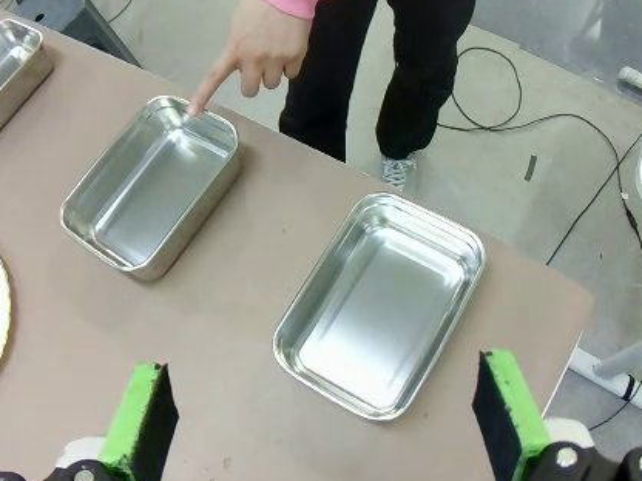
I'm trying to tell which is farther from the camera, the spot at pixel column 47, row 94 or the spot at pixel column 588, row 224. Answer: the spot at pixel column 588, row 224
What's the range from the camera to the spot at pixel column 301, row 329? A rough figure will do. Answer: 0.50 m
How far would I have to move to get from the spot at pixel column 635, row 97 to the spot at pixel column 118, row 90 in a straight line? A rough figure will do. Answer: 1.58 m
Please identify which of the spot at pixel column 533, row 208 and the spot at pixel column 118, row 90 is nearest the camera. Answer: the spot at pixel column 118, row 90
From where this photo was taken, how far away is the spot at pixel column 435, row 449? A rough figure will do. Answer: 0.46 m
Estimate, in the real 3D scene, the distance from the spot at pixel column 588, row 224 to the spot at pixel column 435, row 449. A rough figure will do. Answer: 1.17 m
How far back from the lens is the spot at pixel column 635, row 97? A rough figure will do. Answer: 1.56 m
